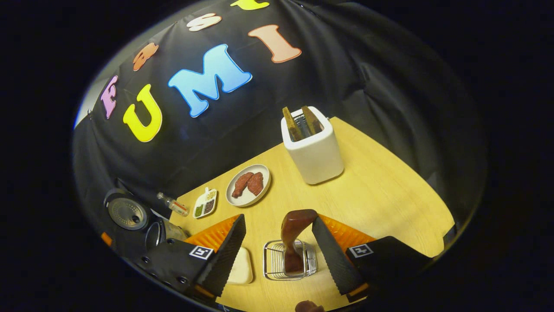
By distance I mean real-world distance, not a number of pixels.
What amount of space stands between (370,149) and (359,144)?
0.051 meters

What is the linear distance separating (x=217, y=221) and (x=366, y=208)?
1.609 feet

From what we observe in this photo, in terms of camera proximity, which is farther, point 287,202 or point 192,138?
point 192,138

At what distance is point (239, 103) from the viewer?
0.575 metres

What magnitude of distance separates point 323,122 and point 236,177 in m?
0.432

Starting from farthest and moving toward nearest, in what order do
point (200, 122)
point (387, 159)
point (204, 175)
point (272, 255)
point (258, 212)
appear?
point (204, 175) → point (200, 122) → point (258, 212) → point (387, 159) → point (272, 255)

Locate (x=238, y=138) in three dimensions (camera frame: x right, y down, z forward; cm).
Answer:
(-19.9, -11.6, 66.7)

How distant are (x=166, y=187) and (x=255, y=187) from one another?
2.514 ft

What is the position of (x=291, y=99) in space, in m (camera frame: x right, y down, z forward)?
(0.061, -0.326, 0.614)

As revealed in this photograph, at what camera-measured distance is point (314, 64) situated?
0.525 m

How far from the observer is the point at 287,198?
15.34 inches

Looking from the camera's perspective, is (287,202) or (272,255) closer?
(272,255)

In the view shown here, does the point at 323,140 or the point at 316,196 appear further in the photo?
the point at 316,196

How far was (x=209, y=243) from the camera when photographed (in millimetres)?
76

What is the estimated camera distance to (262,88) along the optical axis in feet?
1.828

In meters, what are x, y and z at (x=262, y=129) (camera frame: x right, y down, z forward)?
(-0.081, -0.167, 0.664)

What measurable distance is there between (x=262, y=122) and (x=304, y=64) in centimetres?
40.7

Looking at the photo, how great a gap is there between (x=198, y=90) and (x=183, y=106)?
11.6cm

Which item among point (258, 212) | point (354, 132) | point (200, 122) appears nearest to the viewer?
point (258, 212)

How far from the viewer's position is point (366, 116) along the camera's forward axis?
2.174ft

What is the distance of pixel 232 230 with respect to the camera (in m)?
0.100

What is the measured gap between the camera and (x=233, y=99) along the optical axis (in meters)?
0.559

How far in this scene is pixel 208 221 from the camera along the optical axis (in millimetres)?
463
